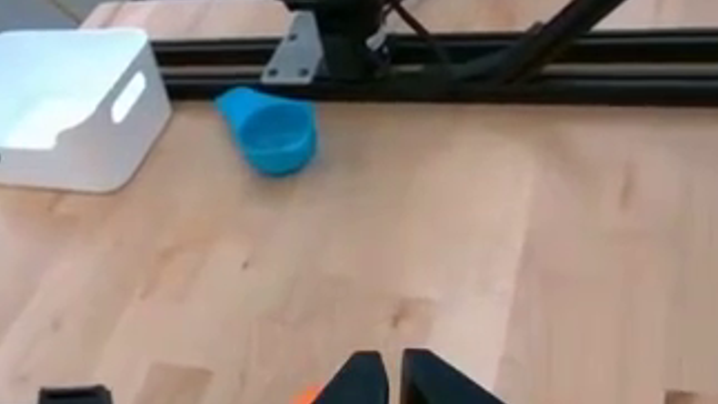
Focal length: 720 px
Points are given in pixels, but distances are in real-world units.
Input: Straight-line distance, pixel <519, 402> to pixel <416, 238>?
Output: 15.0 centimetres
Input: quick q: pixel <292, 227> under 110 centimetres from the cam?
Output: Yes.
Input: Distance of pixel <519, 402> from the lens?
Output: It's roughly 42.2 centimetres from the lens.
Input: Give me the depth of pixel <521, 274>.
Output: It's 48.7 centimetres away.
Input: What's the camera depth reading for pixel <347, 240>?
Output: Maybe 54.0 centimetres.
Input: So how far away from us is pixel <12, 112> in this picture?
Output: Estimated at 71.6 centimetres.
